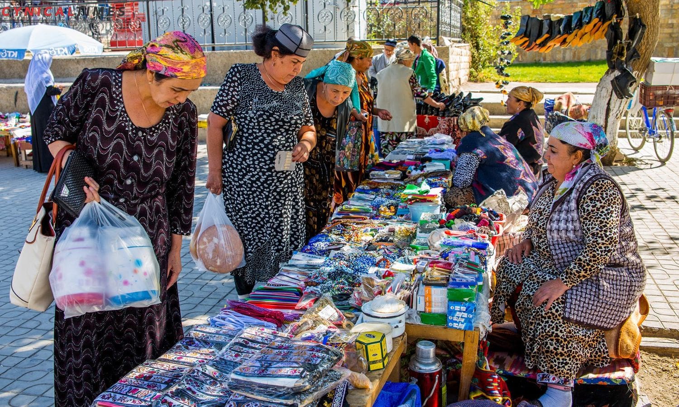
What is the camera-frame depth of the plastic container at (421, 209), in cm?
404.7
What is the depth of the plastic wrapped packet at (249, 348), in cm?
209.0
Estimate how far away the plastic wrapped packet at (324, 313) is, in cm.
251.4
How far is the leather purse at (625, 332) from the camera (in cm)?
303.3
